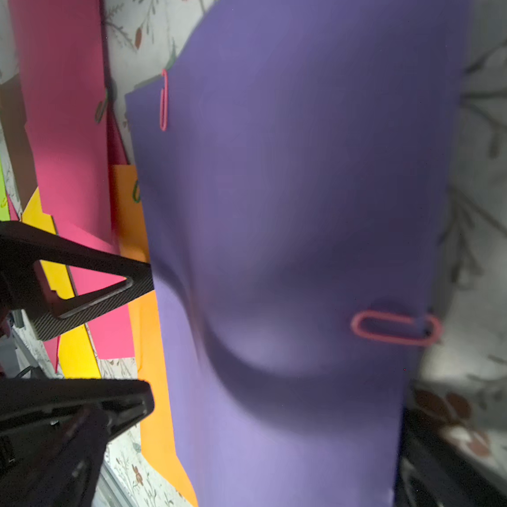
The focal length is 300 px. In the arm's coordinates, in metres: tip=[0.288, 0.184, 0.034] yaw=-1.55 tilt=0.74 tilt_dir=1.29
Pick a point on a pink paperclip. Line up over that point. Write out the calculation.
Pink paperclip: pixel (395, 328)
Spot straight below the gripper: (299, 375)
Error right in the image ≈ 0.033 m
Error up in the image ≈ 0.033 m
Image right, in the arm's axes = (cos(yaw), sin(yaw)) = (cos(-1.55), sin(-1.55)) = (0.021, -1.000)
Image up, in the arm's axes = (-sin(yaw), cos(yaw)) = (1.000, 0.021)
Move = error right × image right + error up × image up = 0.033 × (0.021, -1.000) + 0.033 × (1.000, 0.021) = (0.034, -0.032) m
Goal = tip + move = (0.288, 0.184) + (0.034, -0.032) = (0.322, 0.152) m
Distance to move = √(0.034² + (-0.032)²) = 0.047 m
Lined up to begin with (within 0.02 m)? 0.047 ≥ 0.02, so no
